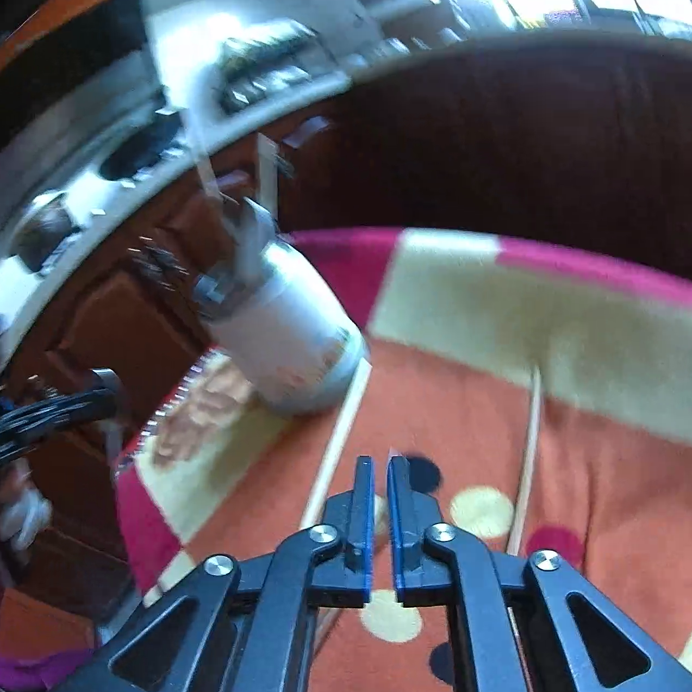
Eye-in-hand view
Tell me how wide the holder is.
That'd be about 4 inches.
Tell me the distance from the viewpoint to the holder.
It's roughly 9 inches from the lens.
